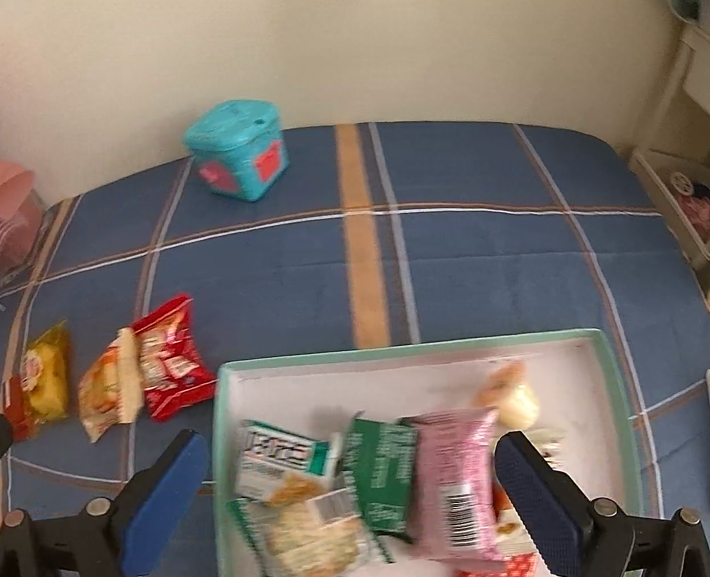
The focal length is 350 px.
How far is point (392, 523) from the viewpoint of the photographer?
0.168 m

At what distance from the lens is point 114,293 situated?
0.950ft

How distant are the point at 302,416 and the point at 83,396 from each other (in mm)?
180

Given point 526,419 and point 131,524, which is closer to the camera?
point 131,524

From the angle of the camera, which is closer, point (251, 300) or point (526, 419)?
point (526, 419)

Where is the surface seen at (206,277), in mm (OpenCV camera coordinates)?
(-130, -12, 291)

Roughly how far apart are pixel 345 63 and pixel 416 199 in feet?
0.612

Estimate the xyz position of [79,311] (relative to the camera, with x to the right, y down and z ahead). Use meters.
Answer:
(-0.284, 0.015, 0.281)

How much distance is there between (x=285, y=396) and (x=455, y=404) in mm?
120

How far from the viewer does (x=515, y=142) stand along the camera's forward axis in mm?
389

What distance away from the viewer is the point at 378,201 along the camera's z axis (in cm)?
32.7

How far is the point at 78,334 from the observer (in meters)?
0.268

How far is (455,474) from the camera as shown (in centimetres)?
16.4

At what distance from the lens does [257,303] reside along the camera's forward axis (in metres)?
0.276

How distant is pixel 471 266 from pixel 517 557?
0.230m

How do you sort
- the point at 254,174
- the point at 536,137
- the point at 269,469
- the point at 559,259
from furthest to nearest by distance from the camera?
1. the point at 536,137
2. the point at 254,174
3. the point at 559,259
4. the point at 269,469

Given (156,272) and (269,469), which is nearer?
(269,469)

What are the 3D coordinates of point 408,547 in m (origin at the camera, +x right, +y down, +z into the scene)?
(0.036, 0.164, 0.177)

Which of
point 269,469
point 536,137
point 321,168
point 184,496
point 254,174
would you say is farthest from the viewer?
point 536,137

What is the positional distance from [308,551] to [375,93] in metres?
0.443

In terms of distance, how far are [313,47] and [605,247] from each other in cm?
37.6

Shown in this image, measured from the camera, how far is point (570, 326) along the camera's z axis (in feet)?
0.837

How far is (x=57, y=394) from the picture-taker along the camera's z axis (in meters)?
0.217
